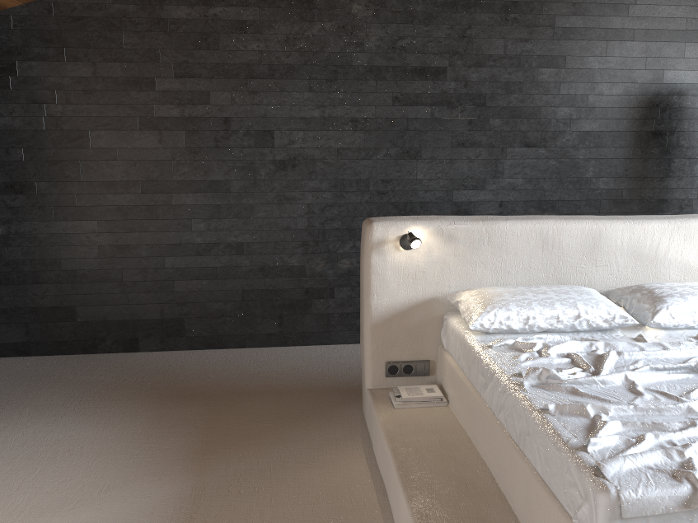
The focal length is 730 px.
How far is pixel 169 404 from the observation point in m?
4.26

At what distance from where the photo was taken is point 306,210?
17.0ft

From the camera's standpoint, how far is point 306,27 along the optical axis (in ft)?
16.2

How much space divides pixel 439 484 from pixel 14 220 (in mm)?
3516

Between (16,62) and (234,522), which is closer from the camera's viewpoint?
(234,522)

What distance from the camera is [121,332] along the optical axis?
17.0 feet

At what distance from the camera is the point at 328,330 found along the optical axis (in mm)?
5369

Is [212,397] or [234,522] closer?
[234,522]

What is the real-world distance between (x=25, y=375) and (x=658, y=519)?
13.1 ft

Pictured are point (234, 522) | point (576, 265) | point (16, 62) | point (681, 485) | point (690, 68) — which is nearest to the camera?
point (681, 485)

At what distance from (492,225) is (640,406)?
5.00 ft

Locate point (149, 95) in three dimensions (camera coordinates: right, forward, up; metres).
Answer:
(-1.33, 4.90, 1.11)

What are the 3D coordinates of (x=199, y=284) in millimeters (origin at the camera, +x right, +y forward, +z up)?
(-1055, 5184, -164)

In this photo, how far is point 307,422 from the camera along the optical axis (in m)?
4.01

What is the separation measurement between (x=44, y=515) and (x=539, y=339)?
228cm

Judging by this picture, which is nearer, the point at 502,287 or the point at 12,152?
the point at 502,287

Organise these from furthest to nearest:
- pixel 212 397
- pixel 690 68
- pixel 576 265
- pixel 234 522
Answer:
1. pixel 690 68
2. pixel 212 397
3. pixel 576 265
4. pixel 234 522

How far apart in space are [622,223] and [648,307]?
54 centimetres

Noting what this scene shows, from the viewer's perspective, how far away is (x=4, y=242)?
4.96 m

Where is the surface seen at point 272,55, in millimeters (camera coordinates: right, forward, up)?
(-518, 4954, 1392)

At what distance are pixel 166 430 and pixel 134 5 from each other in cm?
275

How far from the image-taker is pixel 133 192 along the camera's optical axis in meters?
5.00

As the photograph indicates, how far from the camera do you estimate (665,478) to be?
81.6 inches
